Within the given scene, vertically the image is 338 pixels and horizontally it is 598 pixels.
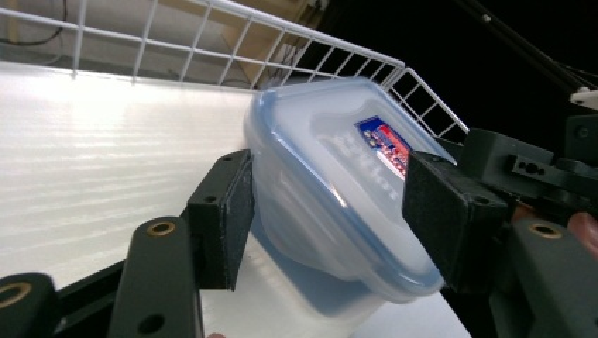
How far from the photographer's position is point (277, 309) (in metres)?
0.329

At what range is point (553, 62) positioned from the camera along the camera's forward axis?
930 mm

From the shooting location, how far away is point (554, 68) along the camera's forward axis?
929mm

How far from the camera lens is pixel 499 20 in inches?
38.84

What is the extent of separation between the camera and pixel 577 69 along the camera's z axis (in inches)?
36.89

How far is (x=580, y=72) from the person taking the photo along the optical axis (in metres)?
0.933

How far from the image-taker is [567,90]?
0.922 metres

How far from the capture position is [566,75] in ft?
3.003

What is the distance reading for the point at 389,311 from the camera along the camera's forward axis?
0.432 m
